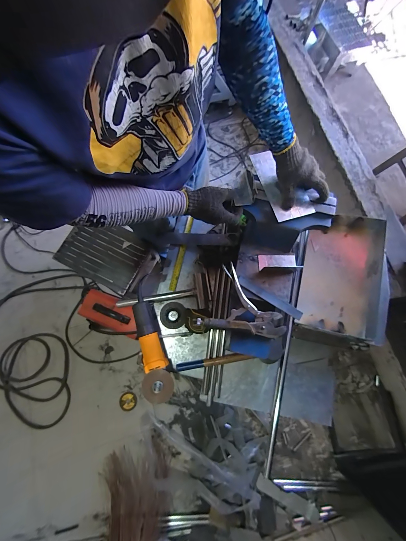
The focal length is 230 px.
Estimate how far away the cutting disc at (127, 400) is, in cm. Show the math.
Edge pixels: (128, 390), (128, 411)
Real size ≈ 10.6 cm
Apparent size = 411 - 390 = 21 px
Depth = focal length × real size / apparent size = 230 × 10.6 / 21 = 116.1 cm
